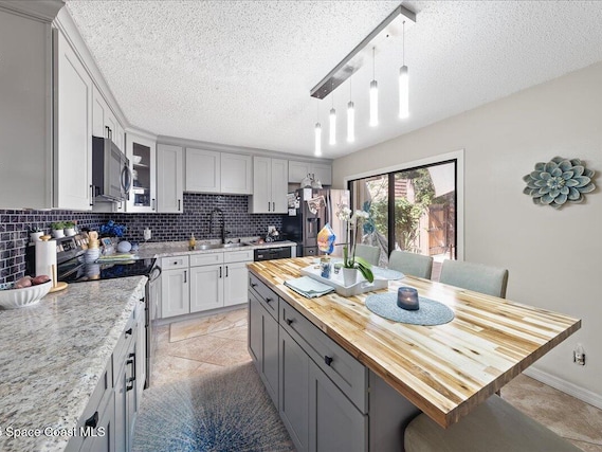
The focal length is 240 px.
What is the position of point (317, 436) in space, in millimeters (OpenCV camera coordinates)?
(77, 955, 1098)

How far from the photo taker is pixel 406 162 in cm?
307

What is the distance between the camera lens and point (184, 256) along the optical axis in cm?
307

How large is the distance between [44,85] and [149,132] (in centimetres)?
210

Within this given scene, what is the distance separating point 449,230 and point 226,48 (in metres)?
2.75

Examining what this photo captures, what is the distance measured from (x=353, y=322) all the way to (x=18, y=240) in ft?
6.30

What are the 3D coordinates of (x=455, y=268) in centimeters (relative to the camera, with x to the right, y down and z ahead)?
(113, 31, 178)

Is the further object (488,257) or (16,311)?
(488,257)

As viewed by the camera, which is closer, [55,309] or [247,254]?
[55,309]

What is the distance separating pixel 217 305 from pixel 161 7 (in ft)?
9.94

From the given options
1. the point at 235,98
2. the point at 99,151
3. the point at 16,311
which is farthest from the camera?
the point at 235,98

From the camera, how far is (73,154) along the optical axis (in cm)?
130

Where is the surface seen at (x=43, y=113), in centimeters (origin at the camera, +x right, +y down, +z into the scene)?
(-116, -50, 109)

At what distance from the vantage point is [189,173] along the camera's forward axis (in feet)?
11.1

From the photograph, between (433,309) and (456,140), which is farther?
(456,140)

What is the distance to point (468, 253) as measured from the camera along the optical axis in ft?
8.08

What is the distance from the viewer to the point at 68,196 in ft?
4.12

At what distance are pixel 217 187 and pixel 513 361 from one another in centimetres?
351

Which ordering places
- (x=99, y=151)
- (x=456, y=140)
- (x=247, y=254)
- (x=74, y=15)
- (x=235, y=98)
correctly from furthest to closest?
(x=247, y=254) > (x=456, y=140) > (x=235, y=98) > (x=99, y=151) > (x=74, y=15)

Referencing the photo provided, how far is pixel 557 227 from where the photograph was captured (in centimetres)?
189

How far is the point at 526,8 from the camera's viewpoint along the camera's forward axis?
1.23m

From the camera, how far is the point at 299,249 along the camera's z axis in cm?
390

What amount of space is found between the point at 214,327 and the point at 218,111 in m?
2.44
